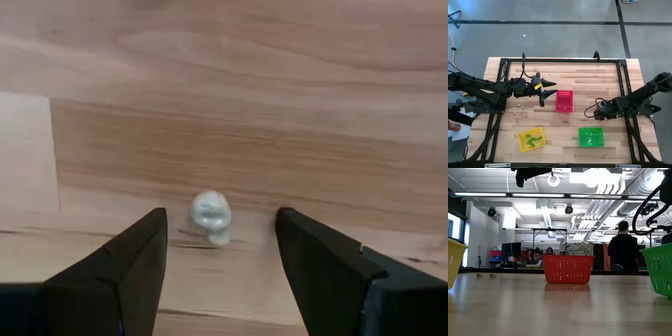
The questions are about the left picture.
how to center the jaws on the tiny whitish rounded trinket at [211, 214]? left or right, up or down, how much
You'd go 0.006 m to the left and 0.004 m up.
